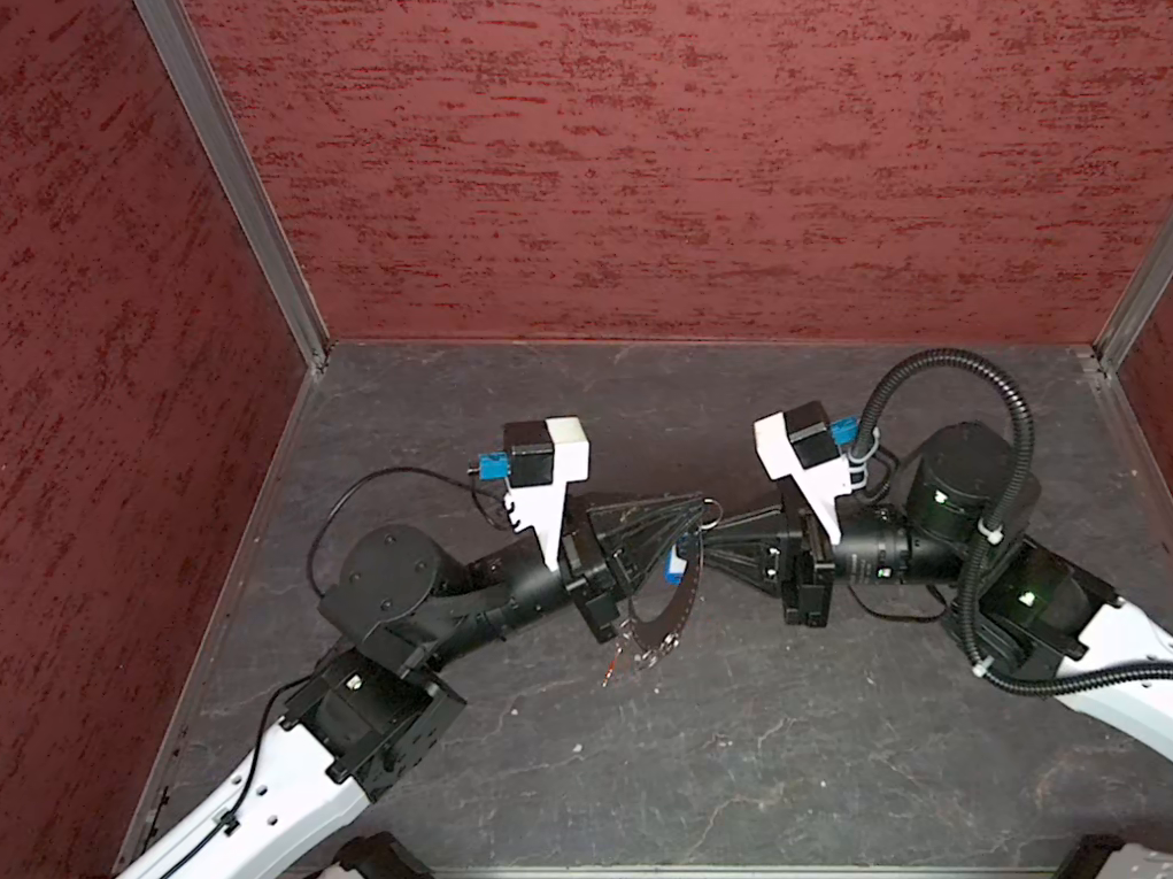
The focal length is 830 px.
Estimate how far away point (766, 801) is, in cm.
83.4
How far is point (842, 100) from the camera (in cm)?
96.3
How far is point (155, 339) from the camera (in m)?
0.89
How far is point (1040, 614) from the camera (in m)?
0.52
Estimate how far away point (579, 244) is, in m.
1.13
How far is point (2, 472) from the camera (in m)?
0.70
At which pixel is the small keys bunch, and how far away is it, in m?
(708, 633), 0.952 m
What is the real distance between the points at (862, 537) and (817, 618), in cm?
6.2
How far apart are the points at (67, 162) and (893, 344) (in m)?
1.02
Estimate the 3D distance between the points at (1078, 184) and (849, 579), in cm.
74.9
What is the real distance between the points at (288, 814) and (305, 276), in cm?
89.0
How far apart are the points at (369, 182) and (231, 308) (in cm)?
23.7
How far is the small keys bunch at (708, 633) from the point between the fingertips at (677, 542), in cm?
39.9
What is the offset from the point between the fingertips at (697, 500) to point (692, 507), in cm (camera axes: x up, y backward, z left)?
-0.4, 0.3, 0.4
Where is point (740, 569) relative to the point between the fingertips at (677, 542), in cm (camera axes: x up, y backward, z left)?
-1.9, 0.0, -4.4
